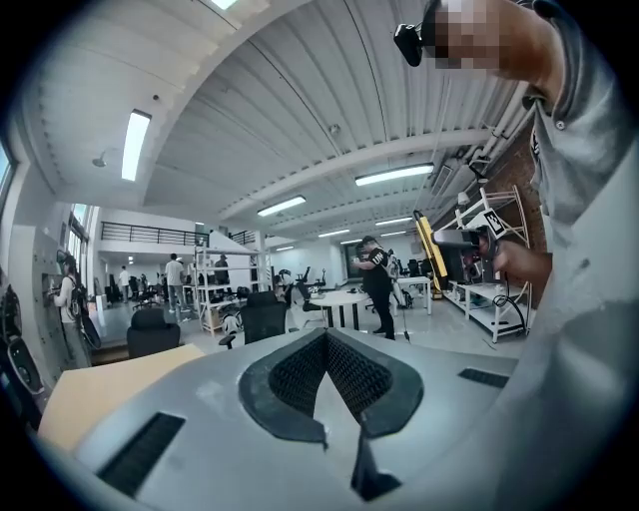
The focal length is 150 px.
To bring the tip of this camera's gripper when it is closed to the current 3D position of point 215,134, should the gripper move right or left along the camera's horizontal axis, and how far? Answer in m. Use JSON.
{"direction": "left", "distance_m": 1.328}

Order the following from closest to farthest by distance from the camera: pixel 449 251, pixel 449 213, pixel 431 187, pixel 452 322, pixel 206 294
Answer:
pixel 449 251 → pixel 452 322 → pixel 206 294 → pixel 431 187 → pixel 449 213

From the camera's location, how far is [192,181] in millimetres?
2005

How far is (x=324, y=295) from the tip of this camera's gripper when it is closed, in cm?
264.7

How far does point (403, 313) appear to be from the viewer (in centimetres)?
301.3

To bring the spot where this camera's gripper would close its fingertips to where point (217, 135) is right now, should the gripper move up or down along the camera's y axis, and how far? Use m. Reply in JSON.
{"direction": "up", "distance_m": 1.544}

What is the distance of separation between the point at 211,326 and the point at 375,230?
18.926 feet

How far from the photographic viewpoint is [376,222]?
531.2 cm

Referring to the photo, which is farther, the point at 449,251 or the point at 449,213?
the point at 449,213

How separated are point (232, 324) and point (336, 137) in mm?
3881

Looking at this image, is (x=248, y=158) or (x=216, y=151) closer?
(x=216, y=151)

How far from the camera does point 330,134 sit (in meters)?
1.663

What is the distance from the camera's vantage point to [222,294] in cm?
331.1

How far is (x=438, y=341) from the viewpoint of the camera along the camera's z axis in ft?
5.969

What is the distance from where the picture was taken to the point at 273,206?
295.0 cm

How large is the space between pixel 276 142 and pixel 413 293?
18.638 feet

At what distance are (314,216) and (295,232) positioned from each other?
110.8 centimetres

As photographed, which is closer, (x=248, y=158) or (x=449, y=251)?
(x=449, y=251)

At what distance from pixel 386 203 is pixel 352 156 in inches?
83.40

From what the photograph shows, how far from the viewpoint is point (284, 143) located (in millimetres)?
1731

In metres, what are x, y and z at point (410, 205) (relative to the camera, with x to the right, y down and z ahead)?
(2.802, -1.706, 4.426)

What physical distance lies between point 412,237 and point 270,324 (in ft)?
19.731

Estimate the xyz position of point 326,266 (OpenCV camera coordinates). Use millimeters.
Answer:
(92, 355, 5616)

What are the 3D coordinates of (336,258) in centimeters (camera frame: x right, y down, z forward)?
(47.0, 5.9, 571.2)

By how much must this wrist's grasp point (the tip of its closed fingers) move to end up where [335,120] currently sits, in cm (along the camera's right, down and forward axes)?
(12.9, -169.9, 134.6)

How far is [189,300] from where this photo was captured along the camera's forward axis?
15.083 feet

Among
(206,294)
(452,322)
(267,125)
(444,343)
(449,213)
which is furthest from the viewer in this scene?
(449,213)
